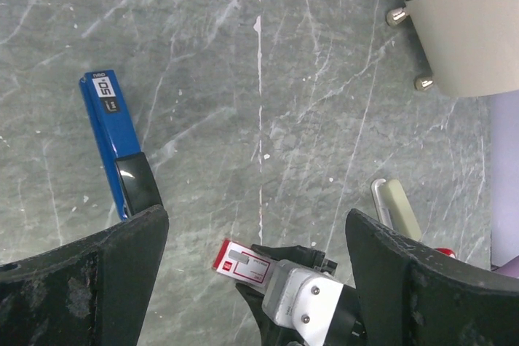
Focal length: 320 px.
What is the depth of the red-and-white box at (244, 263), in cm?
34.9
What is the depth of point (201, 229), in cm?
35.7
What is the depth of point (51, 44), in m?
0.282
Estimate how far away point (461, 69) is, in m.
0.463
